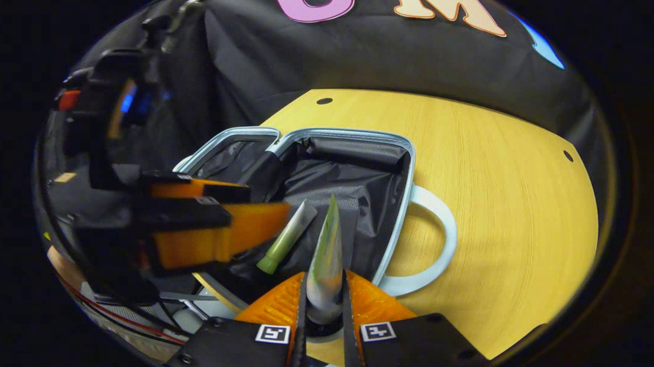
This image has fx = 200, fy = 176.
What's the range from the camera to point (353, 57)? Roughly 50.4 centimeters from the viewpoint.
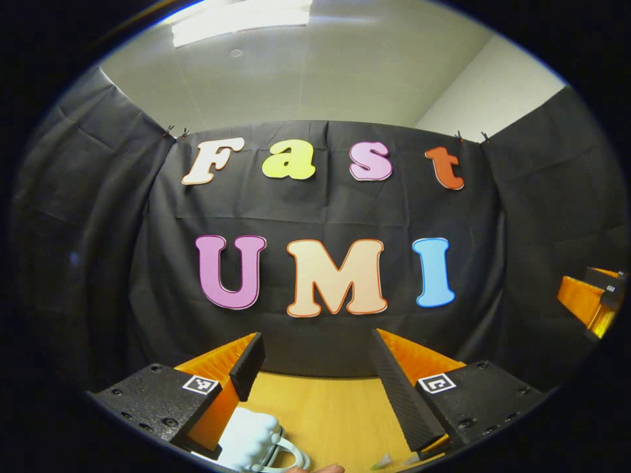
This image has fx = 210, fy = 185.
What's the range from the camera to point (311, 226)? Roughly 74.8 centimeters from the viewpoint.
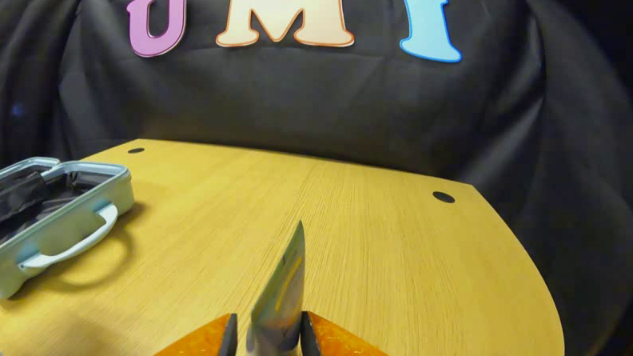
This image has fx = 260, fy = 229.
What's the range from the camera to the desk at pixel (396, 268)? Roughly 31.9 centimeters from the viewpoint.
